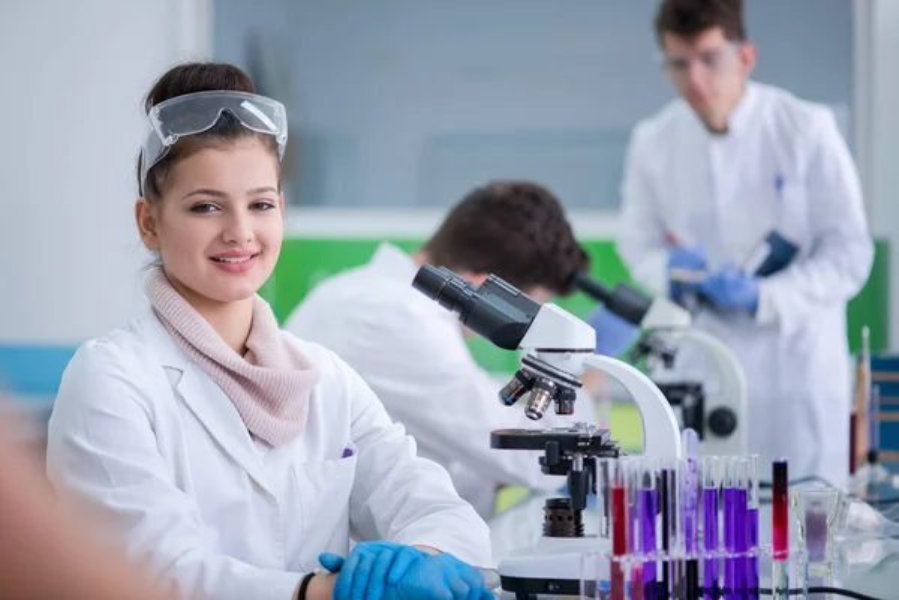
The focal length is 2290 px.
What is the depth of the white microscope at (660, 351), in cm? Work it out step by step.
Edge pixels: (583, 272), (722, 455)
Physical span ≈ 33.3 cm
Span in pixels = √((722 − 583)² + (455 − 272)²) = 230 px
Distance from the camera = focal length × physical span / span in pixels = 2290 × 33.3 / 230 = 331.6 cm
